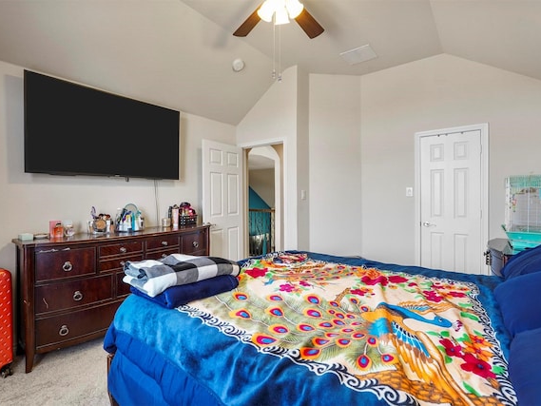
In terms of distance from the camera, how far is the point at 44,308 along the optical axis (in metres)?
2.07

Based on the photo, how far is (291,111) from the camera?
3665 mm

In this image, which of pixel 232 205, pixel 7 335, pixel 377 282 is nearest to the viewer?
pixel 377 282

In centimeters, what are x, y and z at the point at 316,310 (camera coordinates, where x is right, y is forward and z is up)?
(20, 124, -48)

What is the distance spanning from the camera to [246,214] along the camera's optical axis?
4.48 meters

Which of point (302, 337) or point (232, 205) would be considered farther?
point (232, 205)

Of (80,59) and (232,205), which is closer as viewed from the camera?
(80,59)

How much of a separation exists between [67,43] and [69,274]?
1.91m

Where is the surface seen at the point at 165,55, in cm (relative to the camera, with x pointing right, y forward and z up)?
(-108, 288, 152)

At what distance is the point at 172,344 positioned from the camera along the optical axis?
1115 mm

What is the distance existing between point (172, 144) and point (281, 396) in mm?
3104

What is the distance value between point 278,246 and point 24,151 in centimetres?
377

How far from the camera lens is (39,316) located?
6.72 feet

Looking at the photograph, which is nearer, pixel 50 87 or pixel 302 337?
pixel 302 337

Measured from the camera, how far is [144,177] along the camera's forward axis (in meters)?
3.09

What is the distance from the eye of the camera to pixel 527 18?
6.55 feet

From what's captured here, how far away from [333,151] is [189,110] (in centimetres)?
200

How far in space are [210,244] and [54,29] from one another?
2.60 metres

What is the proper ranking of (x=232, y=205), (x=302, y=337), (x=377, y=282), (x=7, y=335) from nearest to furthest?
(x=302, y=337) < (x=377, y=282) < (x=7, y=335) < (x=232, y=205)

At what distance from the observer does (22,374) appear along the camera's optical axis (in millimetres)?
1989

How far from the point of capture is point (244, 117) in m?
4.22

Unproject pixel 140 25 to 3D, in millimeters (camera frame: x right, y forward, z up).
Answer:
(-1173, 2508, 1603)

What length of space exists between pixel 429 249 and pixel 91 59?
4.14 m
